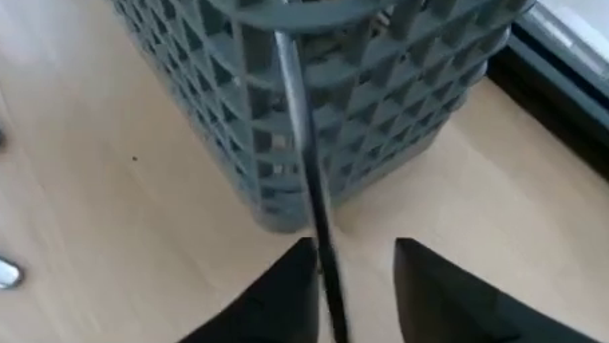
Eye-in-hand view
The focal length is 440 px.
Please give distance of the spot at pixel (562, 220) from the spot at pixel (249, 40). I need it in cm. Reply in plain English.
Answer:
I get 15.1 cm.
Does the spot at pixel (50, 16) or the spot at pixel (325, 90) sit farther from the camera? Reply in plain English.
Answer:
Farther: the spot at pixel (50, 16)
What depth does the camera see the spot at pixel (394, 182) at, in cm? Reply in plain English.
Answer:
About 17.0 cm.
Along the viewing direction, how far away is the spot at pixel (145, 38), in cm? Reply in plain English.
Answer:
The depth is 16.2 cm.
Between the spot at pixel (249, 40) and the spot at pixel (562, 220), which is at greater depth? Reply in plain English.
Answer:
Farther: the spot at pixel (562, 220)
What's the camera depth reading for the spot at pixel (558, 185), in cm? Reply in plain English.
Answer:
Roughly 17.4 cm from the viewpoint.
